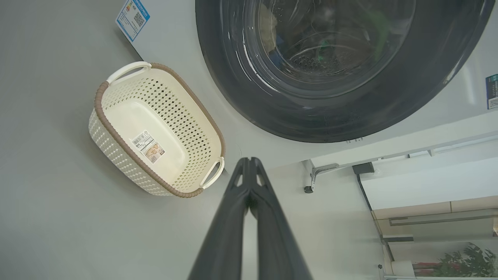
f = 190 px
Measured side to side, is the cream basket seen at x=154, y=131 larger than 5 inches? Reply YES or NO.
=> YES
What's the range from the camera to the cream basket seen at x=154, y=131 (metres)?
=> 0.55 metres
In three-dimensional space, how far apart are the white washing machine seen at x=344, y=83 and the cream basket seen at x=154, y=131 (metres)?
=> 0.51 metres
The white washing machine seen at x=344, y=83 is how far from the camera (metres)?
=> 0.41 metres
